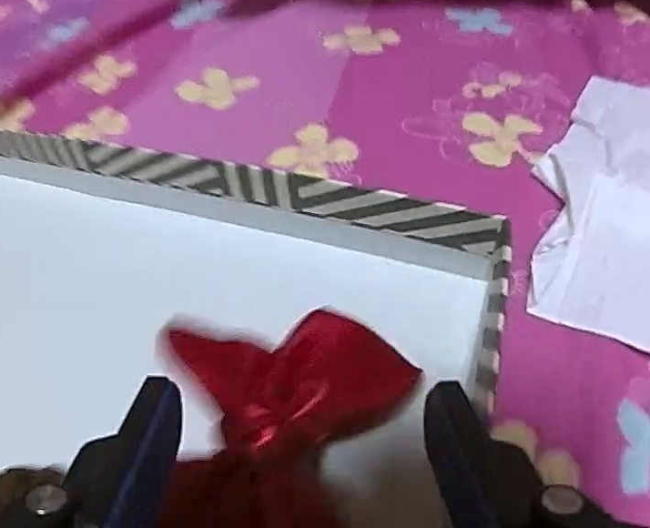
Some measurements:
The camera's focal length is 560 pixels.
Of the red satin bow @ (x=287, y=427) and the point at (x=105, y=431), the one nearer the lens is the red satin bow @ (x=287, y=427).
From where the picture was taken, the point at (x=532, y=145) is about 0.25 meters away.
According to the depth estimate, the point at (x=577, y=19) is 0.31 meters from the camera.
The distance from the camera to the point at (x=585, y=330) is 0.19 meters.
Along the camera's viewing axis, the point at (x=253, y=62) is 0.31 meters out.
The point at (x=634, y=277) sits 0.19 meters from the camera.
